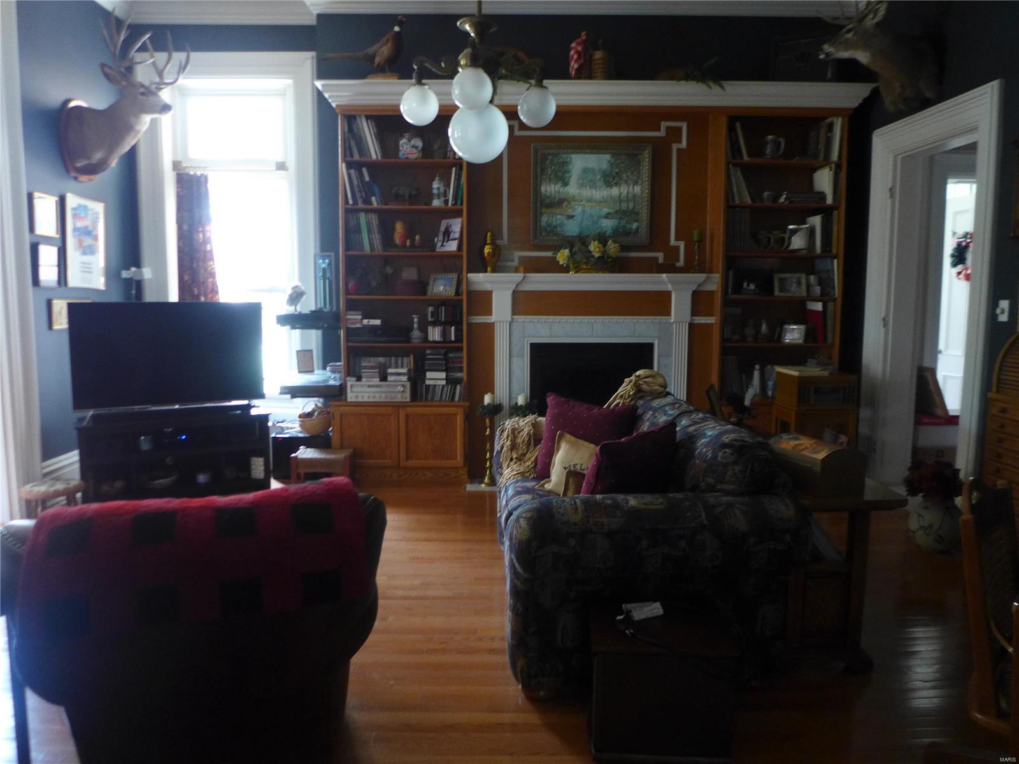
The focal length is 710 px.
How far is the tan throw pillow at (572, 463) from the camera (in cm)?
276.7
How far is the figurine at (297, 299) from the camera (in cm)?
503.8
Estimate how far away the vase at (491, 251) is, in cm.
485.1
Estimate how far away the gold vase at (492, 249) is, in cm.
485.1
